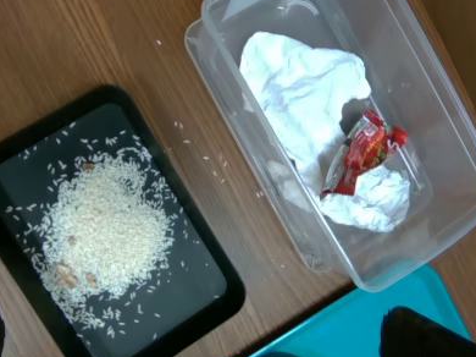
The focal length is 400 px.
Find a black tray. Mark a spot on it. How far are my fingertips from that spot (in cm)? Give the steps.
Where the fingertips would meet: at (191, 323), depth ≈ 9.5 cm
Black tray: at (4, 179), depth ≈ 40.8 cm
Forward = object depth - fingertip depth = 40.8 - 9.5 = 31.3 cm
Right of the fingertips ≈ -19.7 cm
Down from the fingertips ≈ -3.8 cm
Distance = √(forward² + right² + down²) = √(31.3² + (-19.7)² + (-3.8)²) = 37.2 cm
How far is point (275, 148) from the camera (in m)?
0.376
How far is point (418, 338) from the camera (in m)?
0.081
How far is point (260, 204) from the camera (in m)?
0.457
